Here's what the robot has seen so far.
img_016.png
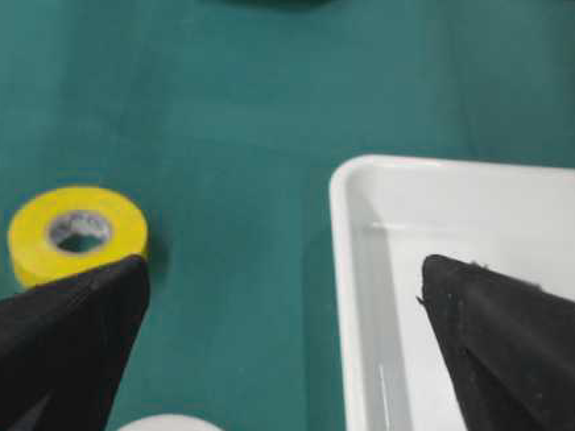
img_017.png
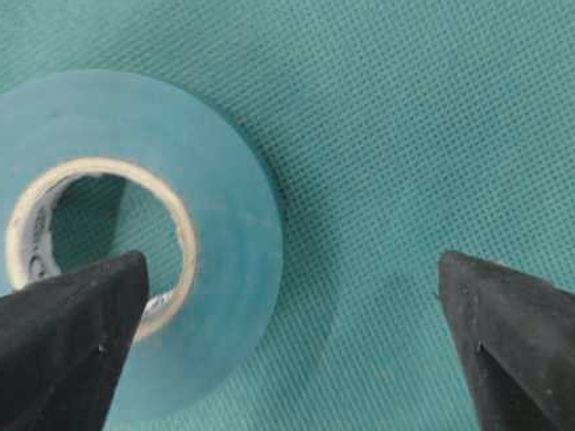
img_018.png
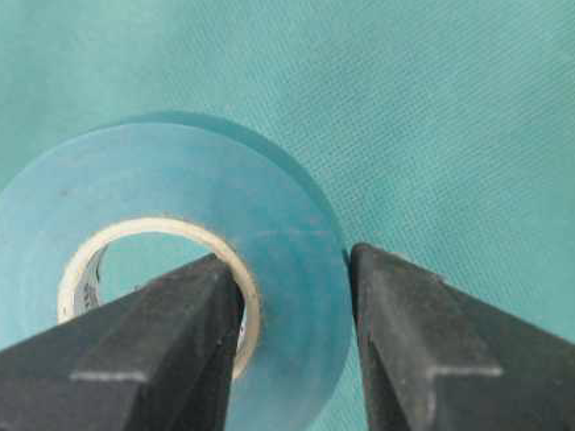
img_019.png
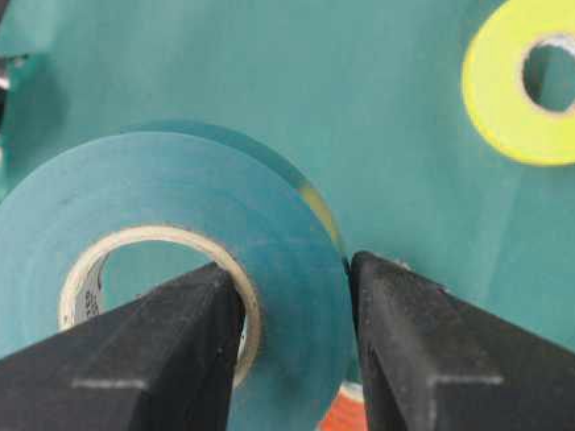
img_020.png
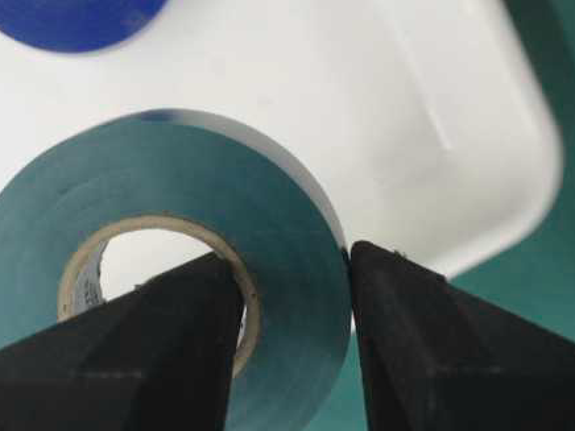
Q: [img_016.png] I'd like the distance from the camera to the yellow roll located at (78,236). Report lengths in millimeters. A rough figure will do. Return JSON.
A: {"value_mm": 483}
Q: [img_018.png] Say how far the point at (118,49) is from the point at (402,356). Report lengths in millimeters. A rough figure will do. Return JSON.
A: {"value_mm": 145}
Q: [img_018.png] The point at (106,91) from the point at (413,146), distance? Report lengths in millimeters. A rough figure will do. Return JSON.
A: {"value_mm": 82}
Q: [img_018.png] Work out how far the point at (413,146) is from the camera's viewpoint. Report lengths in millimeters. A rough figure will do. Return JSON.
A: {"value_mm": 223}
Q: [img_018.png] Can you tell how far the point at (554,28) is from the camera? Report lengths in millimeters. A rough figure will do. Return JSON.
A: {"value_mm": 218}
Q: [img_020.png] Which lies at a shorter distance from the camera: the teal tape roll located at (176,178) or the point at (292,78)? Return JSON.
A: {"value": "teal tape roll located at (176,178)"}
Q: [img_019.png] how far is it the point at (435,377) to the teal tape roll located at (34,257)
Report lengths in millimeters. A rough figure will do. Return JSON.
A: {"value_mm": 81}
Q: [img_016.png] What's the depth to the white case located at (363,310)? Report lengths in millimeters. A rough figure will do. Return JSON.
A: {"value_mm": 437}
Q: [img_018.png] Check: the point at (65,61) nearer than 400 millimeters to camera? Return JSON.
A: {"value": true}
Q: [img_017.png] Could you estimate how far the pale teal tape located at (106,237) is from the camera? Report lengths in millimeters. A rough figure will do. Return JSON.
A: {"value_mm": 178}
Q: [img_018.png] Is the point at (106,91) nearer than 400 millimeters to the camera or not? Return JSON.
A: {"value": true}
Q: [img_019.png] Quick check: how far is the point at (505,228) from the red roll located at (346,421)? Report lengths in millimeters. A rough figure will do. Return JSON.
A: {"value_mm": 108}
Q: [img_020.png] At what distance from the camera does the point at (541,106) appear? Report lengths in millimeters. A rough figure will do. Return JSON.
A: {"value_mm": 286}
